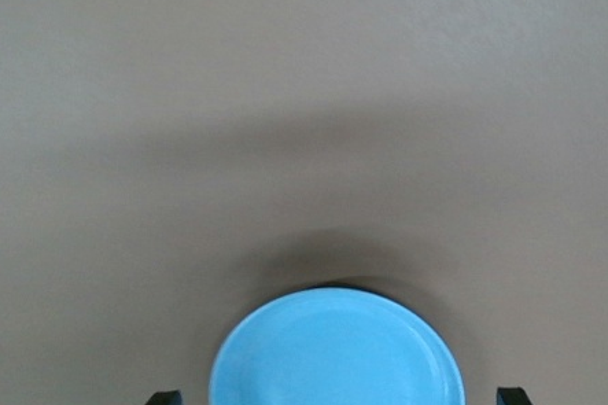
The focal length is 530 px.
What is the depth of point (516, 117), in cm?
37.3
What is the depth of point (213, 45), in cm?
36.9
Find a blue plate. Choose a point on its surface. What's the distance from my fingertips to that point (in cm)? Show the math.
Where the fingertips would meet: pixel (339, 400), depth ≈ 16.4 cm
Blue plate: pixel (339, 404), depth ≈ 43.2 cm
Ahead = object depth - fingertip depth = 43.2 - 16.4 = 26.8 cm
Right of the fingertips ≈ -1.8 cm
Down from the fingertips ≈ 10.1 cm
Straight-line distance = √(ahead² + right² + down²) = √(26.8² + (-1.8)² + 10.1²) = 28.7 cm
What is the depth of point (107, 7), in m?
0.365
